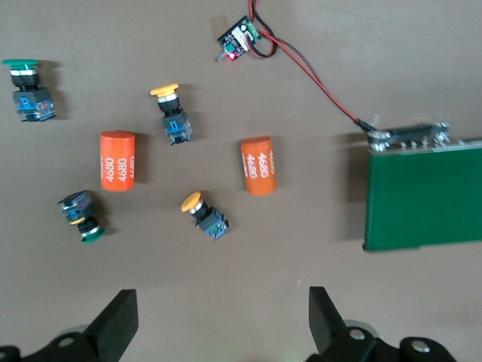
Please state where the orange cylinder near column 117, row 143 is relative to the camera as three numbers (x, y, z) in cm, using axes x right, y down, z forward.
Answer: (-17.3, -5.6, 40.2)
